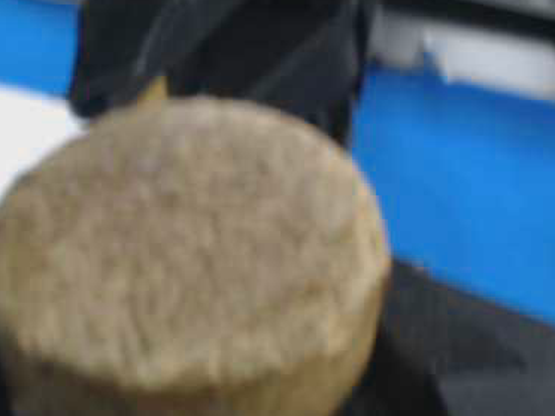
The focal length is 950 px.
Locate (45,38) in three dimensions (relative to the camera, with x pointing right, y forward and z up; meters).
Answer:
(-0.159, 0.642, 0.117)

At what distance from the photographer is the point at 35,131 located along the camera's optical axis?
560 mm

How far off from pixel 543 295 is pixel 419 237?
457 mm

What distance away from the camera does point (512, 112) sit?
28.13 inches

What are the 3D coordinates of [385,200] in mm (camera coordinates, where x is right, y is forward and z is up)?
(67, 598, 5)

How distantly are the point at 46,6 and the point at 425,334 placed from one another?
1.996 feet

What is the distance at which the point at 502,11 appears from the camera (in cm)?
83.5

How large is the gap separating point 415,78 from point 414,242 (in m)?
0.190

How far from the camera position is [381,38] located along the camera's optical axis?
0.752m

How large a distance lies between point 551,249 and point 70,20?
359mm

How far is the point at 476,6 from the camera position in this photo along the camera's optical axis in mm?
832

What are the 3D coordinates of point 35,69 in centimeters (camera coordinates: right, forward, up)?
(-15.9, 61.3, 9.1)

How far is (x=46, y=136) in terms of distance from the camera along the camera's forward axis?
56.0cm

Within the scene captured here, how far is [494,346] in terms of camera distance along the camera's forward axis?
0.382 ft

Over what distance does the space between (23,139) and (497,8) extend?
459 millimetres

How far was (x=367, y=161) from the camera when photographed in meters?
0.623

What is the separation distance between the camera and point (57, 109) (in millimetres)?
582

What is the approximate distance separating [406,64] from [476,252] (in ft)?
0.666
